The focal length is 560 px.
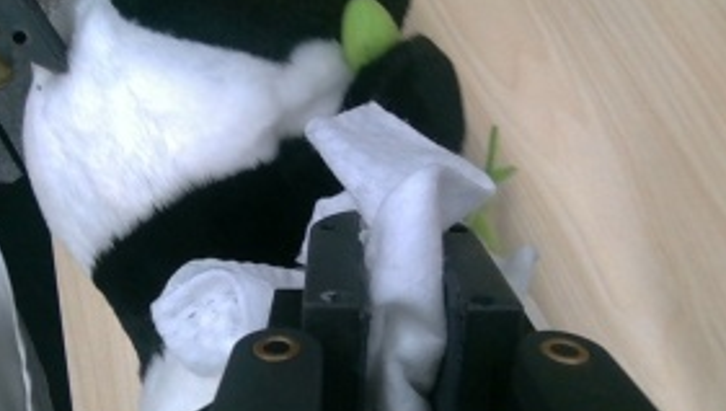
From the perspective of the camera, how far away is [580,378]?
64mm

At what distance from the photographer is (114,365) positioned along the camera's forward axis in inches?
9.24

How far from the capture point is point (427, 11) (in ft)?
0.986

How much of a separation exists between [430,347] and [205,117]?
0.254 ft

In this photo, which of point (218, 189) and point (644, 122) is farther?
point (644, 122)

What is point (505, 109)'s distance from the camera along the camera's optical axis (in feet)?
0.897

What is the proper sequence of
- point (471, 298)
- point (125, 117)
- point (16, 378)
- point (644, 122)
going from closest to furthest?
point (471, 298) → point (125, 117) → point (644, 122) → point (16, 378)

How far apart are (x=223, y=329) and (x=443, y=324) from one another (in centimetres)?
4.0

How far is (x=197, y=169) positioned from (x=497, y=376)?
0.084 m

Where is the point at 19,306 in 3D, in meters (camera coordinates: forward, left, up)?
(0.330, 0.211, -0.062)

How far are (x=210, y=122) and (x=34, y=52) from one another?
4.9cm

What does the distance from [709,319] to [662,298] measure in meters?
0.018

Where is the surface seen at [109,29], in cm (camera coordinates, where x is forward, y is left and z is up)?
(13.2, 6.1, 4.2)

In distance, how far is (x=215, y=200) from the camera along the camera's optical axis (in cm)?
13.2

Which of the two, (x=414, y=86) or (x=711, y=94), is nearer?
(x=414, y=86)

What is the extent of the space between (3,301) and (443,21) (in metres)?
0.303

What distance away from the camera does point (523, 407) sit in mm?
65

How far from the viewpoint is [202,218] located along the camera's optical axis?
13.3 centimetres

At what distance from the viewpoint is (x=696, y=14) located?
288 millimetres

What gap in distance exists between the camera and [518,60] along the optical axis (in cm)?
28.4

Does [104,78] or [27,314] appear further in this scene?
[27,314]

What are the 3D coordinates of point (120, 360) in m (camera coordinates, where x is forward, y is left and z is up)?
(0.235, 0.105, -0.067)

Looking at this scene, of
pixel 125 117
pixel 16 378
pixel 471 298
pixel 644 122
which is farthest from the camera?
pixel 16 378
